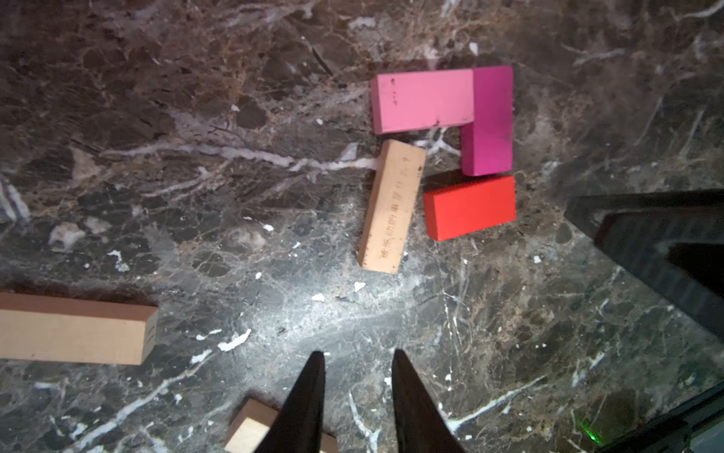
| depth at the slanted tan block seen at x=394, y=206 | 16 cm |
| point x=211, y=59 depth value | 13 cm |
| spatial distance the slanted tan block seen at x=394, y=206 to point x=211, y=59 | 12 cm |
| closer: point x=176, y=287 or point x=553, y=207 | point x=176, y=287 |
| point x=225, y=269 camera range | 15 cm |
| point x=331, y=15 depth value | 14 cm |
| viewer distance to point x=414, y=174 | 15 cm |
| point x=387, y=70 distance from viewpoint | 15 cm |
